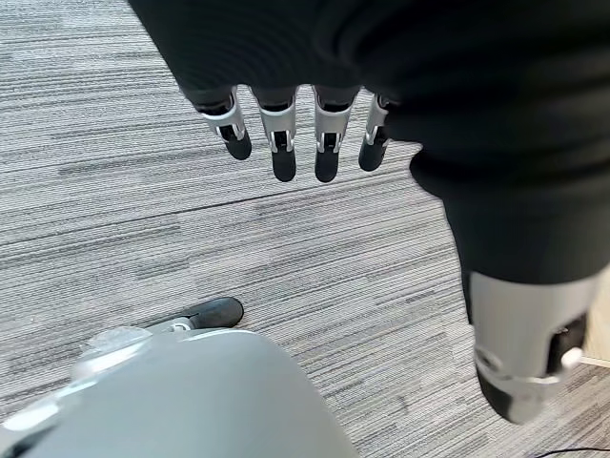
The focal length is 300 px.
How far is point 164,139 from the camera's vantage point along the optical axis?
21.65 inches

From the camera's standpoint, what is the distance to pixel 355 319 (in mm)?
619

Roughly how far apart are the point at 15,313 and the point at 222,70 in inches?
23.65

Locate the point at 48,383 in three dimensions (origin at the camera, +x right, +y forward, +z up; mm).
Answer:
(-411, 462, -214)

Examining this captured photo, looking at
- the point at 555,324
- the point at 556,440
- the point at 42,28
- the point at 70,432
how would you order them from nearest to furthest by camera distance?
the point at 555,324, the point at 70,432, the point at 42,28, the point at 556,440

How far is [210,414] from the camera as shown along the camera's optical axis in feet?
0.509

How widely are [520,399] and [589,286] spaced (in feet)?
0.135

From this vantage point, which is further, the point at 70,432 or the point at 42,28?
the point at 42,28

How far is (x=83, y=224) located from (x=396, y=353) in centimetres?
64.1

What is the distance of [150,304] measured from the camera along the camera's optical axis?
0.513 m

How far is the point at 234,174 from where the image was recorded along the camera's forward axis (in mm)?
580

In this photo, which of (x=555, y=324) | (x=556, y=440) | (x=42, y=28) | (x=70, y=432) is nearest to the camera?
(x=555, y=324)

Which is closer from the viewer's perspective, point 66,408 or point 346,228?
point 66,408

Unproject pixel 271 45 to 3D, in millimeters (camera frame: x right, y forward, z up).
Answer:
(-9, 63, 42)

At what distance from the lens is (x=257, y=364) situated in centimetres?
20.5

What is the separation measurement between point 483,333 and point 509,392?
0.021 m

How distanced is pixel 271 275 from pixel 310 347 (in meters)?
0.162

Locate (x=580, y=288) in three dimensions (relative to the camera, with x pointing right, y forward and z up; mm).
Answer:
(57, 63, -9)

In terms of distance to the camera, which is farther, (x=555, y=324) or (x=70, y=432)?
(x=70, y=432)

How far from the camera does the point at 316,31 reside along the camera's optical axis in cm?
5.6

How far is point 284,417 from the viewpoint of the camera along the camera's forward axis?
0.577 ft

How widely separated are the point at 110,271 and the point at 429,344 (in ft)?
2.137

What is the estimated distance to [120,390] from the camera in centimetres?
16.3
